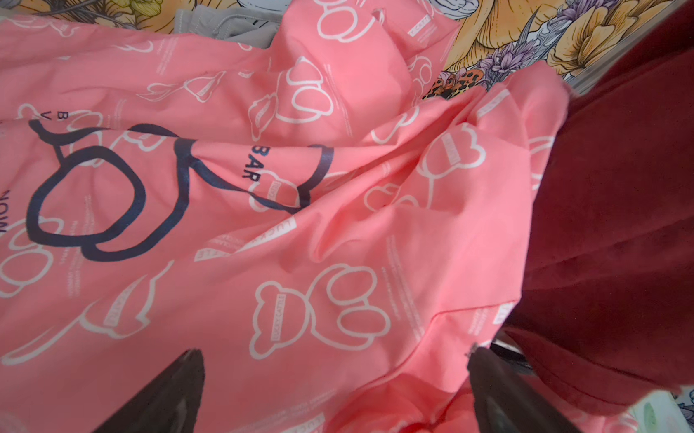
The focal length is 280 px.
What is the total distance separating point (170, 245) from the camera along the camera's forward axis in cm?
14.4

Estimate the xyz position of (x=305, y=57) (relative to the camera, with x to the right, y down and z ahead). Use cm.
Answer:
(-2.7, -9.5, 17.5)

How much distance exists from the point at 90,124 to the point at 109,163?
0.182 ft

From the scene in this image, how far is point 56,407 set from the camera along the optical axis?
107 millimetres

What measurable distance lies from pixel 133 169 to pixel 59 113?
9.3 cm

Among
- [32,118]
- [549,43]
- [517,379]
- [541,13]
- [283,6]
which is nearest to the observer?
[517,379]

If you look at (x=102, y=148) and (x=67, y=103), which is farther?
(x=67, y=103)

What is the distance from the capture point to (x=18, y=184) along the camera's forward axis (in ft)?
0.480

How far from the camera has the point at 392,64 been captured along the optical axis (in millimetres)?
195

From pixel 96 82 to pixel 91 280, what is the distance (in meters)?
0.148

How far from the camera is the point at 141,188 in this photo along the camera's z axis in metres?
0.148

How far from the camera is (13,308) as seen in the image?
0.128m

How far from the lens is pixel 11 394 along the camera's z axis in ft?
0.349

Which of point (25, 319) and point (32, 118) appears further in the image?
point (32, 118)

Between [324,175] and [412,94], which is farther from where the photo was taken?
[412,94]

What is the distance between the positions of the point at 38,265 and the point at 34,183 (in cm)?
4.5

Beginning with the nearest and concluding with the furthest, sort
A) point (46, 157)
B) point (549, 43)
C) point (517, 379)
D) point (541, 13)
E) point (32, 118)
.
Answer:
point (517, 379)
point (46, 157)
point (32, 118)
point (541, 13)
point (549, 43)

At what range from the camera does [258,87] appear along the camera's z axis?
0.198 m

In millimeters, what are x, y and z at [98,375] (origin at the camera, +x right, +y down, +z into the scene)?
(-103, 61, 113)

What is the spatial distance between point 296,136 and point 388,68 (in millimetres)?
82

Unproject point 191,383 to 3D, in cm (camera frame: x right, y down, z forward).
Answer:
(-4.7, 4.7, 8.4)

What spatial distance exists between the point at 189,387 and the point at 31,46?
0.331 meters

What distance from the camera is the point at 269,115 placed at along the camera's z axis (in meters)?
0.182
